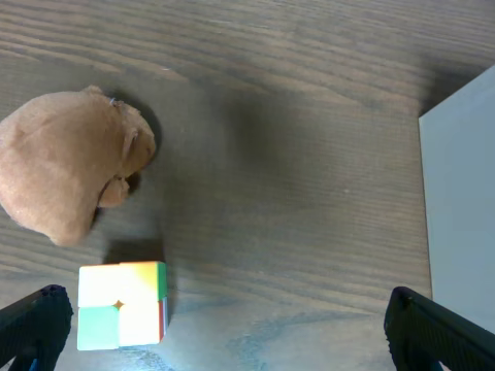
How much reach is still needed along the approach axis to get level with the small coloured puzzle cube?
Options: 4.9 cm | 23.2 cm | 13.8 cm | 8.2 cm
8.2 cm
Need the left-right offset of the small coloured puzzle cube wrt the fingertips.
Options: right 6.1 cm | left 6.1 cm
left 6.1 cm
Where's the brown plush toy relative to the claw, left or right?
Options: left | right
left
